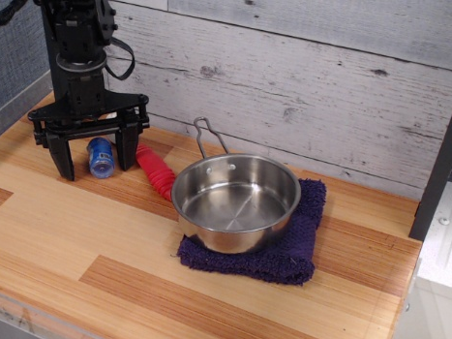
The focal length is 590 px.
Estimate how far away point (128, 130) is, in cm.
51.0
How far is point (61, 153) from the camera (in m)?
0.510
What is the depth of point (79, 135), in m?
0.513
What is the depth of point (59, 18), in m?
0.443
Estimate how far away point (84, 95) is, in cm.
48.1
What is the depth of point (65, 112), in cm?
49.4
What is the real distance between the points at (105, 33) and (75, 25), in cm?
2.3
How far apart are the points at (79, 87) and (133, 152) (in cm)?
8.0
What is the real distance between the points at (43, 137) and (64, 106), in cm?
3.2
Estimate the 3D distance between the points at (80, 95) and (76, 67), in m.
0.028
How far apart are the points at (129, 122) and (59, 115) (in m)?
0.059
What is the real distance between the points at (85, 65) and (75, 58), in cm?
0.9
